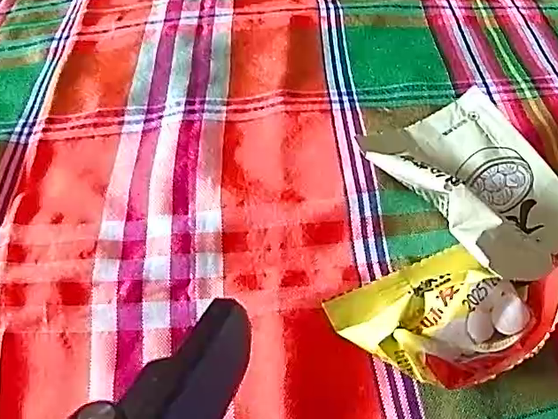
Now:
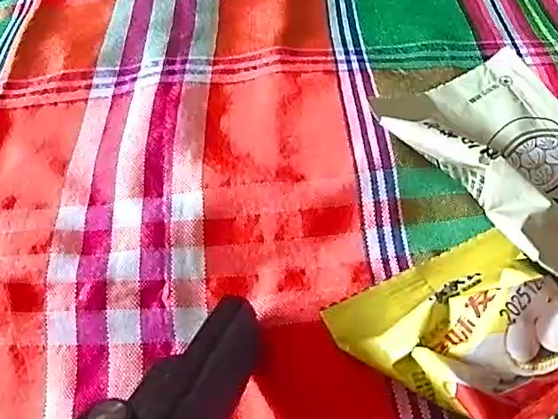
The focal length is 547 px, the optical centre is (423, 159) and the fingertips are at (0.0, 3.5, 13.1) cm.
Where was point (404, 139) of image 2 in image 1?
[384, 169]
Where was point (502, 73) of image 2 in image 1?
[471, 109]
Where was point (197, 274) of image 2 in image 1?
[217, 273]
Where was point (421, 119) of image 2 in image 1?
[399, 152]
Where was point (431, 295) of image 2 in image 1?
[410, 290]
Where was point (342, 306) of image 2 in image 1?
[336, 299]
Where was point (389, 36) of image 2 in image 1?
[376, 79]
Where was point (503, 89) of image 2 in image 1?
[471, 123]
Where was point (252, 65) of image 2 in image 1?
[260, 106]
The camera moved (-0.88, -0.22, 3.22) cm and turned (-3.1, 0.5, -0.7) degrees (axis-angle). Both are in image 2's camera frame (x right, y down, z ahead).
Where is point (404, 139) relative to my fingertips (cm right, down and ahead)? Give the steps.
Same point in image 1: (384, 169)
Lens distortion: small
With the camera's turn undone = (384, 169) rotated by (3.1, -0.5, 0.7) degrees = (379, 139)
Parallax in x = 379 - 404 = -25 px
Pixels from centre = 379 - 423 = -44 px
Depth = (focal length * move right - pixels from centre * move ahead) / parallax = (547 * (-0.88) - (-44) * 3.22) / (-25) = (-481.36 - (-141.68)) / (-25) = -339.68 / (-25) = 13.6 cm
Right of the camera = (x - centre x) * depth / focal length = (404 - 423) * 13.6 / 547 = -0.5 cm
Down from the camera = (y - centre y) * depth / focal length = (139 - 159) * 13.6 / 547 = -0.5 cm
From the fingertips = (right, down, depth) - fingertips = (-0.5, -0.5, 13.6) - (0.0, 3.5, 13.1) = (-0.5, -4.0, 0.5) cm
If I closed now, would that point be between the fingertips? no
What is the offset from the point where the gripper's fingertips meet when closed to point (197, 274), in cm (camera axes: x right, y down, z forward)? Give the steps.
Same point in image 1: (217, 273)
Lens distortion: significant, but it mostly cancels in the depth
With the camera's turn undone = (217, 273) rotated by (3.1, -0.5, 0.7) degrees = (212, 240)
Parallax in y = 240 - 274 = -34 px
Pixels from centre = 240 - 159 = 81 px
Depth = (focal length * move down - pixels from centre * move ahead) / parallax = (547 * (-0.22) - 81 * 3.22) / (-34) = (-120.34 - 260.82) / (-34) = -381.16 / (-34) = 11.2 cm
Right of the camera: about -5.0 cm
Down from the camera: about 2.5 cm
From the fingertips = (right, down, depth) - fingertips = (-5.0, 2.5, 11.2) - (0.0, 3.5, 13.1) = (-5.0, -1.0, -1.9) cm
If I closed now, would that point be between the fingertips? no
